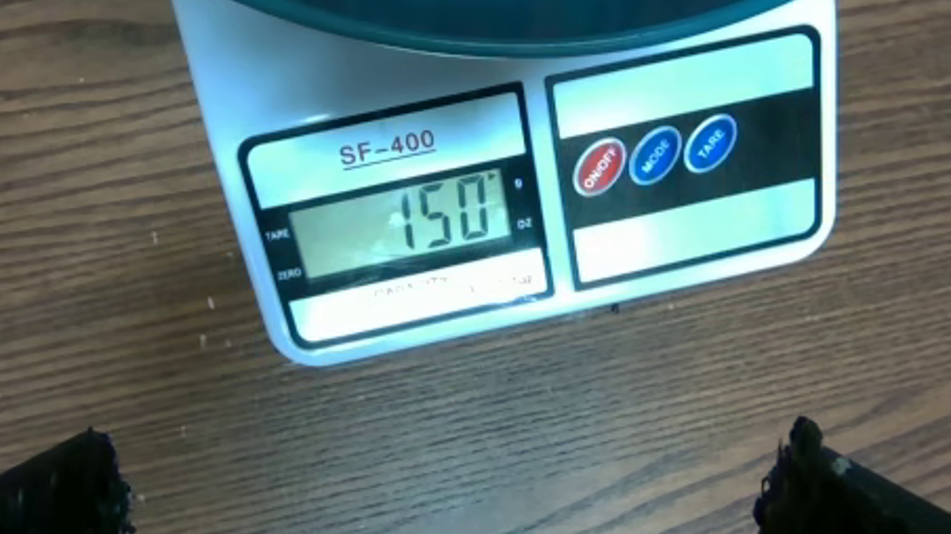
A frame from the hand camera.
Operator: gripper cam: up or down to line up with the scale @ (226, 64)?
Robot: Up
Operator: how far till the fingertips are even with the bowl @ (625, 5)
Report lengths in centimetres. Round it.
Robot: 3 cm
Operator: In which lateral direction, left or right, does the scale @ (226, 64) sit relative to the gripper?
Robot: Left
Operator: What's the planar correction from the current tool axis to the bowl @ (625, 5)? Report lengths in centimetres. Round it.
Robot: 2 cm to the right and 6 cm up
